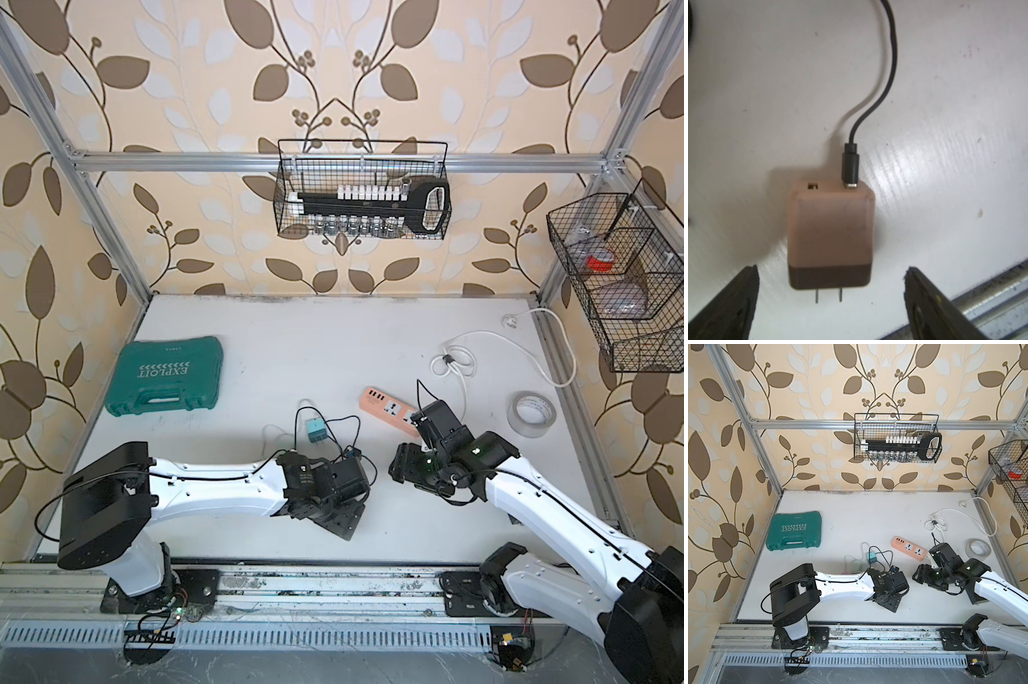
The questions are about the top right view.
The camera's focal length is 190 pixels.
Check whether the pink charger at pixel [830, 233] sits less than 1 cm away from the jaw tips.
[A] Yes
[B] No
[B]
